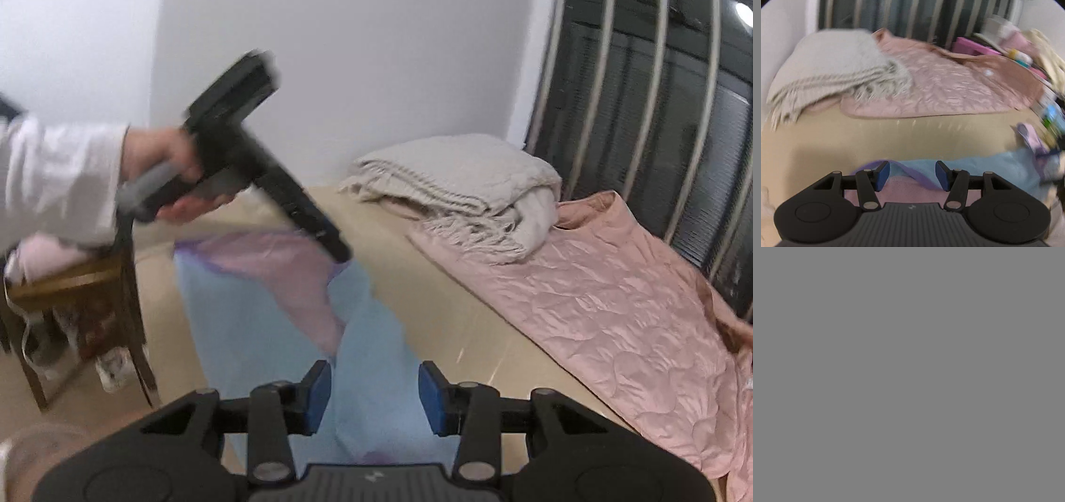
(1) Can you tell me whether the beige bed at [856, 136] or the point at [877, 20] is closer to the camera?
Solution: the beige bed at [856, 136]
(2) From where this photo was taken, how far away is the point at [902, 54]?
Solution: 55.5 cm
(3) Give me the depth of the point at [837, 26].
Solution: 48.0 cm
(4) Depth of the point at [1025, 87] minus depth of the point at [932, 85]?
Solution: 6.2 cm
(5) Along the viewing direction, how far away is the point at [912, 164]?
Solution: 19.1 cm
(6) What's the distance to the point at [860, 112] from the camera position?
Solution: 25.0 cm
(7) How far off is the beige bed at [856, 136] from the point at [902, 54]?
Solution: 48.0 cm
